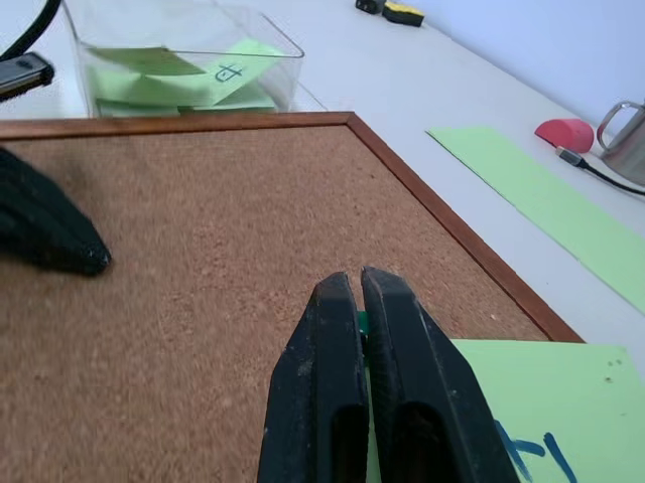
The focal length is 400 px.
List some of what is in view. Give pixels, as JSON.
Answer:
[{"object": "tiny green pushpin", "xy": [361, 322]}]

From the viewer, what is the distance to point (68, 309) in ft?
0.50

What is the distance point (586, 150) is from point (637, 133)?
4.7 cm

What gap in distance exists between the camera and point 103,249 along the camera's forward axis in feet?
0.55

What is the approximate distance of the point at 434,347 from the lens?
0.07 metres

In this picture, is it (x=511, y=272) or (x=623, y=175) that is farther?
(x=623, y=175)

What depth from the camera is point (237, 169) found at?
0.24 meters

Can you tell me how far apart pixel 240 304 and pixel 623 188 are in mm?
420

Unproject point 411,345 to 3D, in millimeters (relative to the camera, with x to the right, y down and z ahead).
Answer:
(16, 18, 68)

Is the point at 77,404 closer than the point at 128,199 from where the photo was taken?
Yes

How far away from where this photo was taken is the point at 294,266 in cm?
19.9

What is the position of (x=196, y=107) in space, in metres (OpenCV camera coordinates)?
(-0.088, -0.096, 0.280)

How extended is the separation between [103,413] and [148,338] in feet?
0.10

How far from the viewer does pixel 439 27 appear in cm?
69.2

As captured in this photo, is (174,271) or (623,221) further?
(623,221)

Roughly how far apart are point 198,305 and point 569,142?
1.451 ft

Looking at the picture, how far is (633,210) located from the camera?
37.9 cm

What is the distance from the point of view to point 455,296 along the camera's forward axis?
213mm
